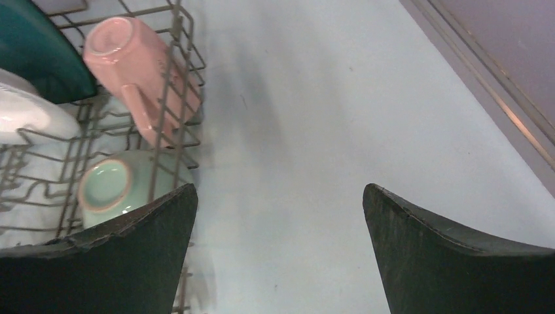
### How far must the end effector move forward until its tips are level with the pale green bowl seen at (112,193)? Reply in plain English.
That'd be 0.054 m.

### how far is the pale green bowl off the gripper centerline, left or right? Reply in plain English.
For the pale green bowl: 0.149 m left.

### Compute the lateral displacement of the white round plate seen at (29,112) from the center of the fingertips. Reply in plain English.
Best guess: 0.296 m left.

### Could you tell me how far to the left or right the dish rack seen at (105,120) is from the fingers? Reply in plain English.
Probably 0.233 m left.

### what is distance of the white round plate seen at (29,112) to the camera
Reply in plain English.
Maybe 0.330 m.

